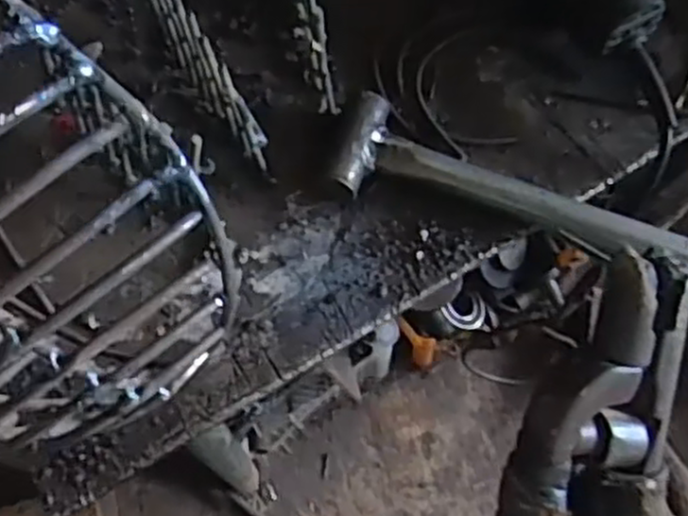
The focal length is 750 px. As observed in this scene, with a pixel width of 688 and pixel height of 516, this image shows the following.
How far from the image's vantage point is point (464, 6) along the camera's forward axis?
525mm

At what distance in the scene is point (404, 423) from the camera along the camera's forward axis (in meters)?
1.313

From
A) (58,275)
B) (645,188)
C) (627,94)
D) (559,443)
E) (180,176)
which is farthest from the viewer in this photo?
(645,188)

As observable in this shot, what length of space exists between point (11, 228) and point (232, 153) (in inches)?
5.84

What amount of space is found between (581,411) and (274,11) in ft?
1.146

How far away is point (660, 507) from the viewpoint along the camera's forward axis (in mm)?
362

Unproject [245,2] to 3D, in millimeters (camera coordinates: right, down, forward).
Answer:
(-75, -193, 541)

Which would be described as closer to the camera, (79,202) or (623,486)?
(623,486)

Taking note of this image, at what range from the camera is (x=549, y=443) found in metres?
0.352

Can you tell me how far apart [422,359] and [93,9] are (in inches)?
36.25

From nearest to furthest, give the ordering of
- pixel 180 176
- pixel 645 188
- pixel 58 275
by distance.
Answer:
1. pixel 180 176
2. pixel 58 275
3. pixel 645 188

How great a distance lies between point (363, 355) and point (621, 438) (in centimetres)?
84.9

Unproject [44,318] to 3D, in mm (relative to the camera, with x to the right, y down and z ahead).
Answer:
(-162, 32, 400)

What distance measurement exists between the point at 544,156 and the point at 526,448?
0.215m

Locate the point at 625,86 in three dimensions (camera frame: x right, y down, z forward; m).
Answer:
(0.187, -0.116, 0.502)

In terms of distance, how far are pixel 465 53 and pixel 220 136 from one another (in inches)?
7.32

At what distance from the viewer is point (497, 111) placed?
1.698 ft

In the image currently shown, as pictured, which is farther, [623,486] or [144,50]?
[144,50]

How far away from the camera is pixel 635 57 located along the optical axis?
490mm

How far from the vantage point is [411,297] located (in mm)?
461

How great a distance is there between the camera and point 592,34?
0.490 metres

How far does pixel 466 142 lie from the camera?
508 millimetres
